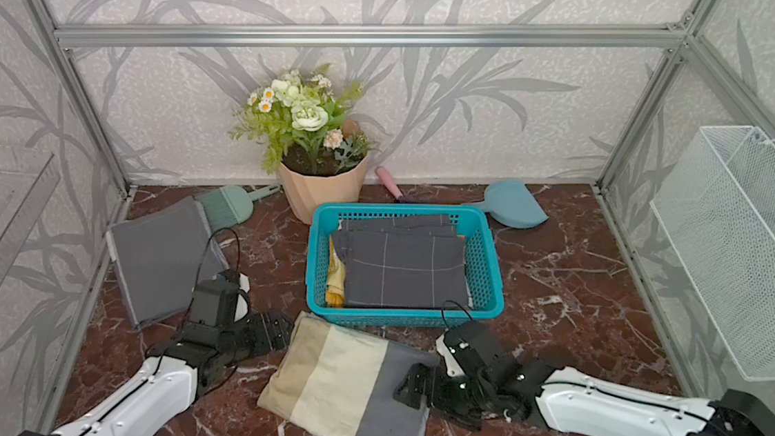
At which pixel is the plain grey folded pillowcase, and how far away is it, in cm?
(172, 243), 110.3 cm
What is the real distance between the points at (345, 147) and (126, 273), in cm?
52.2
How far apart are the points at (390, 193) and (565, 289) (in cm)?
43.3
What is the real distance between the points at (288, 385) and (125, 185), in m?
0.685
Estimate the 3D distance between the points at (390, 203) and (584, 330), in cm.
48.8
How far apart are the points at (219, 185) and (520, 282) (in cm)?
72.6
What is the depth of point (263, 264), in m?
1.091
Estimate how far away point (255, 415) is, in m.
0.880
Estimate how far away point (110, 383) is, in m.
0.918
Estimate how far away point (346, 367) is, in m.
0.919
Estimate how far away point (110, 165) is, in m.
1.180
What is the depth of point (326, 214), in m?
1.051
